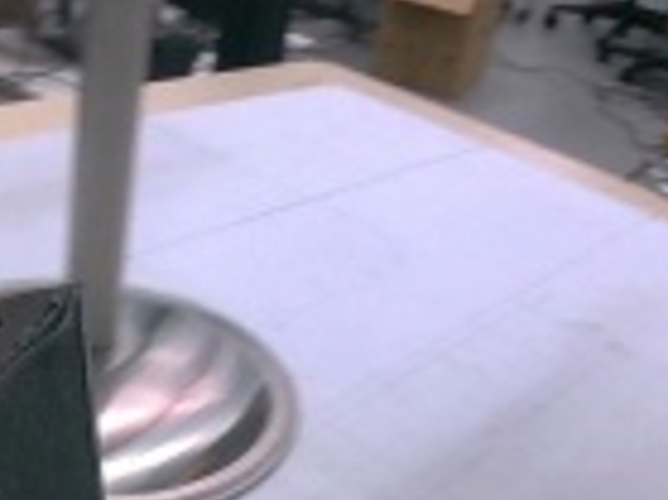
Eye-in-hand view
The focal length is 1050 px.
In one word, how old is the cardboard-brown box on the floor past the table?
Unknown
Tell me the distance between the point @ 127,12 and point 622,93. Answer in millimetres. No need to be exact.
3341 millimeters
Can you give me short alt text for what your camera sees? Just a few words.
Shiny round metal object on a white-covered table
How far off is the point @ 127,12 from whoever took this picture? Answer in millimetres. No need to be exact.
308 millimeters
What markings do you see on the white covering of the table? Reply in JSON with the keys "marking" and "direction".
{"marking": "faint straight lines, like creases", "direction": "diagonal across the view"}
